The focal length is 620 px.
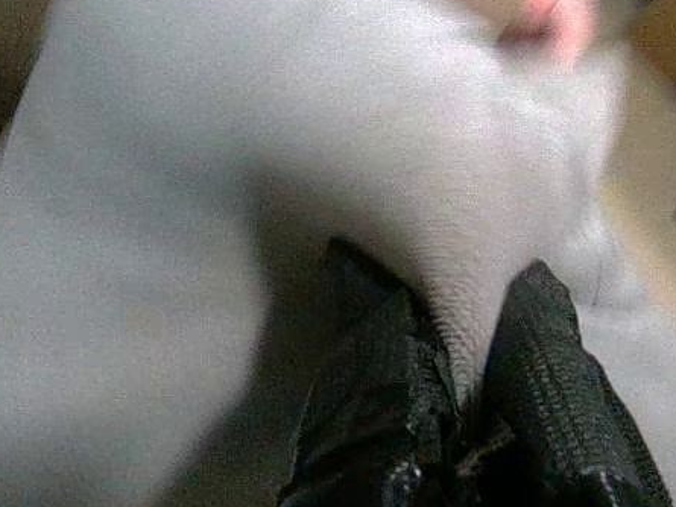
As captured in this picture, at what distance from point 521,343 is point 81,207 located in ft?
0.26

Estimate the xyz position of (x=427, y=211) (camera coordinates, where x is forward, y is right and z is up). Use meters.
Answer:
(0.072, 0.011, 0.005)

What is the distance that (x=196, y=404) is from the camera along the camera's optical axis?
0.10m

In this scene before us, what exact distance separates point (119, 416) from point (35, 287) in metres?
0.03

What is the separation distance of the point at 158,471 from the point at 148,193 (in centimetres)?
4.3

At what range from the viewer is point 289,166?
0.09 meters

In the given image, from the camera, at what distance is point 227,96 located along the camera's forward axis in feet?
0.32

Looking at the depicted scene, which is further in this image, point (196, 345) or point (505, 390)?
point (196, 345)

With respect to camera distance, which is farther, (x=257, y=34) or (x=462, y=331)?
(x=257, y=34)

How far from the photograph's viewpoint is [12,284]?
0.344 ft

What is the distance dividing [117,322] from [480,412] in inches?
2.48

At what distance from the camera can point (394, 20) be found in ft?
0.30

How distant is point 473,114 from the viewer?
7.8 centimetres

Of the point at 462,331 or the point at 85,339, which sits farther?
the point at 85,339

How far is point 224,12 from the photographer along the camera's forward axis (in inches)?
4.08

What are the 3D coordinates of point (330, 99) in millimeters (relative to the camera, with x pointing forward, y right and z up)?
(87, -1, 22)

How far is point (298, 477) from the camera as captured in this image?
62mm

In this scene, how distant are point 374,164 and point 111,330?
2.10 inches

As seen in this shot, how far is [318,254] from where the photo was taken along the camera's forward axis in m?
0.09

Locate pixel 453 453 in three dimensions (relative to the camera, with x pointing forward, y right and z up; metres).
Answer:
(0.064, 0.012, -0.020)
